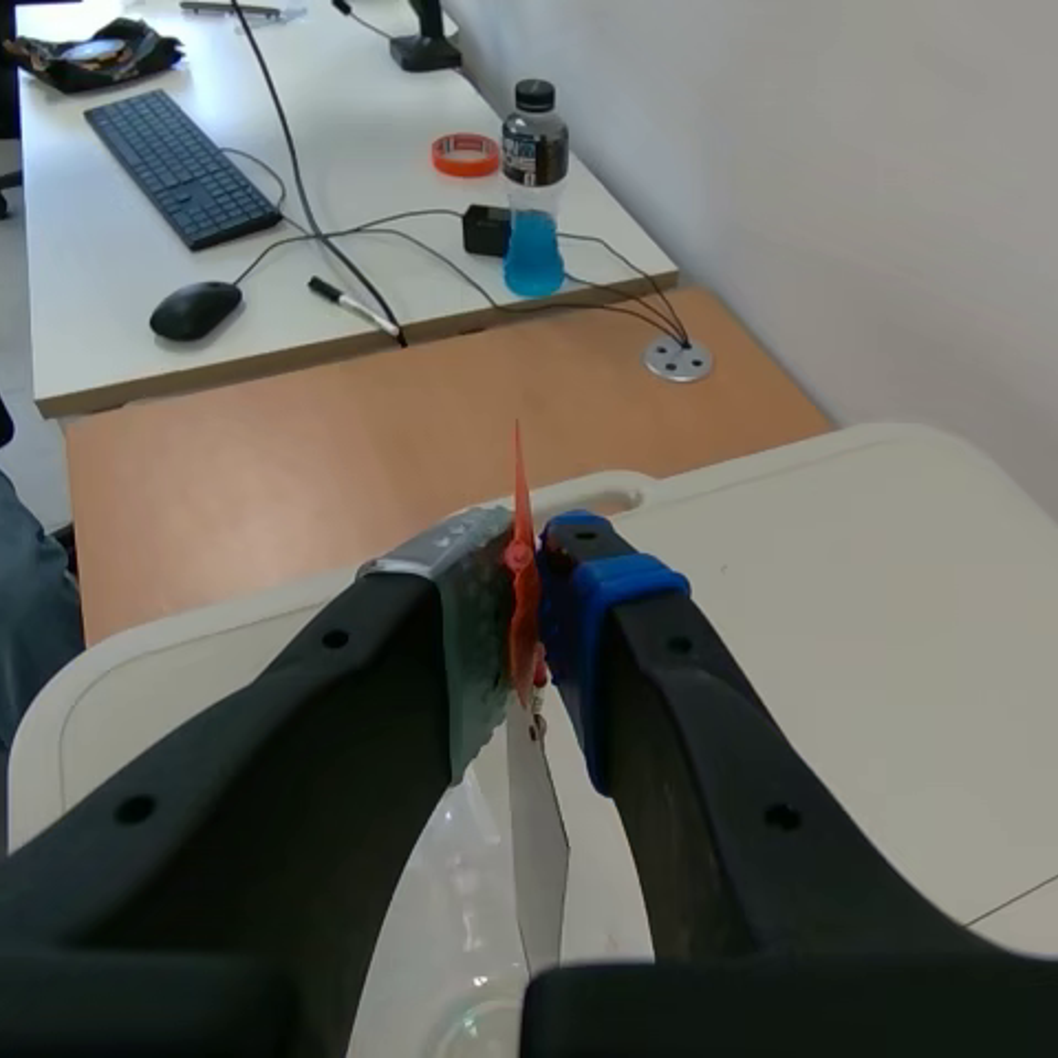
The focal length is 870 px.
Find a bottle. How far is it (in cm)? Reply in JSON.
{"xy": [532, 133], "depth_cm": 85.5}
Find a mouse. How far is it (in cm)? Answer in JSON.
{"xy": [190, 314], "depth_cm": 88.8}
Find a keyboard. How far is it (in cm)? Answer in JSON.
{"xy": [195, 186], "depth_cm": 107.0}
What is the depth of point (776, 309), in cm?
92.9
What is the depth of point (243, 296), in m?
0.944
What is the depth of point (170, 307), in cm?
88.6
